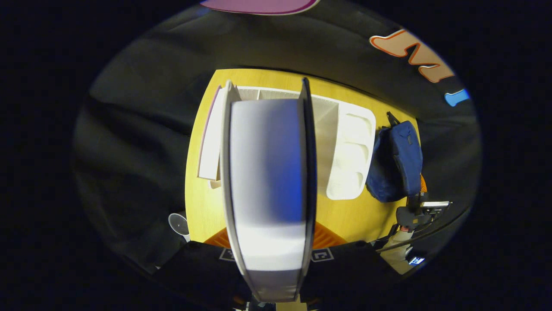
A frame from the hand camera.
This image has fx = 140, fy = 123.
Input: Guess how far the thick book @ column 267, row 172 is from the lens. Measure in millimetres. A rough figure will do.
Output: 66 mm
Input: Is the yellow table @ column 345, row 216 less than 350 mm away from where the picture was taken? Return a boolean.
Output: False
Input: What's the z-distance of the white bookshelf @ column 349, row 151 from the camera (millimetres)? A rough figure will do.
Output: 284 mm
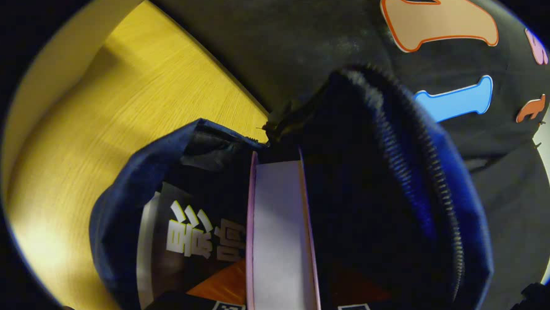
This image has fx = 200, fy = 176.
Input: Guess how far the book @ column 282, row 255 is from the lens. Measure in millimetres. A rough figure will do.
Output: 72 mm
Input: Is the spot at column 252, row 215 less than 130 mm away from where the picture was taken? Return a boolean.
Output: True
Input: What's the z-distance of the spot at column 280, row 266 from the camera (millimetres)? A rough figure will do.
Output: 69 mm
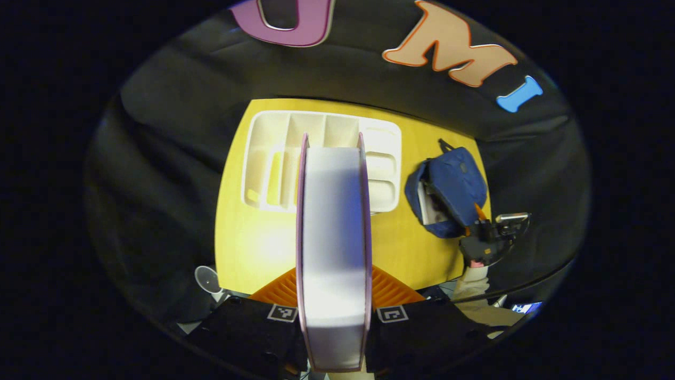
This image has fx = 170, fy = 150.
Input: Guess how far the tabletop @ column 252, row 249 is from the lens. Measure in millimetres. A rough figure will do.
Output: 428 mm
Input: Is the spot at column 345, row 70 less than 140 mm away from where the picture was taken? Return a boolean.
Output: False
Input: What's the z-distance of the book @ column 334, row 238 from the camera (millimetres)? A rough figure will do.
Output: 88 mm
